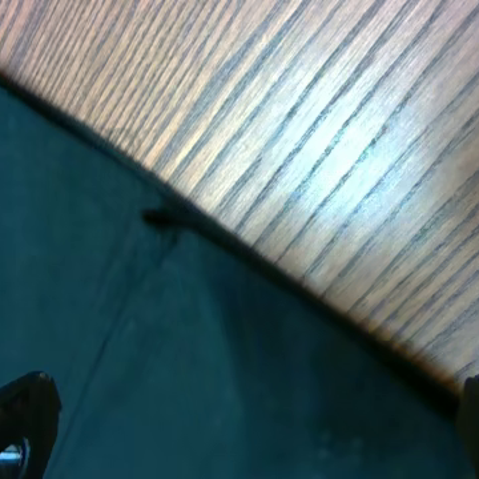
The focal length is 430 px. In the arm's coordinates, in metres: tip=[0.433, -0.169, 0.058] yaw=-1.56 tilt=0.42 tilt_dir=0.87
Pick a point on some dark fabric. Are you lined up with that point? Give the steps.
Dark fabric: at (12, 277)
Going straight down, the gripper lands at: (315, 309)
Error right in the image ≈ -0.145 m
Error up in the image ≈ -0.001 m
Image right, in the arm's axes = (cos(yaw), sin(yaw)) = (cos(-1.56), sin(-1.56)) = (0.011, -1.000)
Image up, in the arm's axes = (-sin(yaw), cos(yaw)) = (1.000, 0.011)
Move = error right × image right + error up × image up = -0.145 × (0.011, -1.000) + (-0.001) × (1.000, 0.011) = (-0.003, 0.145) m
Target = tip + move = (0.433, -0.169) + (-0.003, 0.145) = (0.430, -0.024) m
Length of the move = √((-0.003)² + 0.145²) = 0.145 m
Lined up (within 0.02 m)? 0.145 ≥ 0.02, so no
